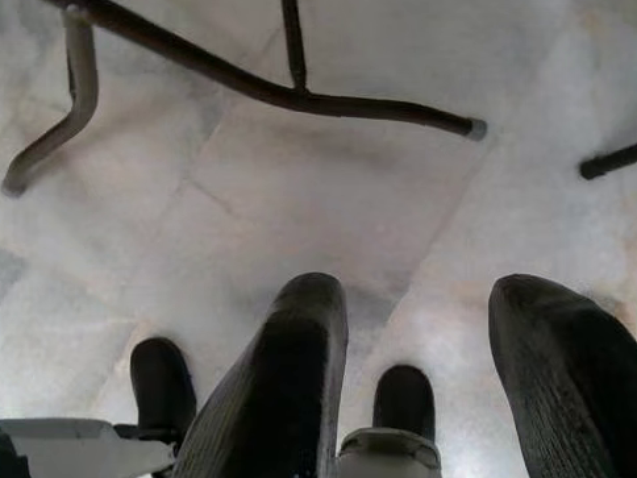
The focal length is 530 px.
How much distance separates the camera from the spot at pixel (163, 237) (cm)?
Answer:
Its depth is about 70.9 cm.
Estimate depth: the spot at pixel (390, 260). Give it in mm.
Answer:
Roughly 664 mm.
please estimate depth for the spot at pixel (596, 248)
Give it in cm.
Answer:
I'd estimate 63.4 cm.
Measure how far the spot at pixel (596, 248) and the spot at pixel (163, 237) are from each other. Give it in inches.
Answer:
21.7 in or so.
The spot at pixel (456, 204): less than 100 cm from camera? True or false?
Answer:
True.
